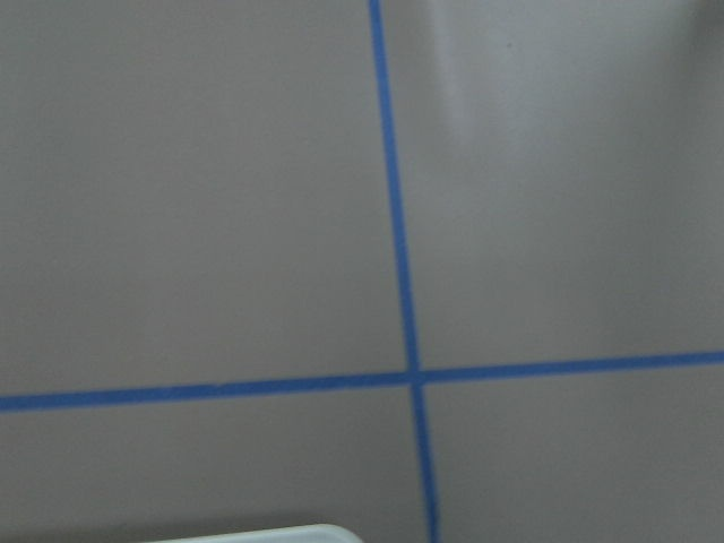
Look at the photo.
How far does the camera sit from the spot at column 566, row 338 in centimetres? 40.4 cm
Give me the range from the camera to the spot at column 429, row 102. Report lengths in centimetres. 43.3 cm
Can you tell how far the spot at column 668, row 432 is from the camera in centimetres? 40.1 cm
I'd like the distance from the camera to the spot at column 586, row 167. Report lengths in centimetres. 44.6 cm
Distance, the spot at column 566, row 338 to the spot at column 586, row 167 in centimetres? 15.0 cm
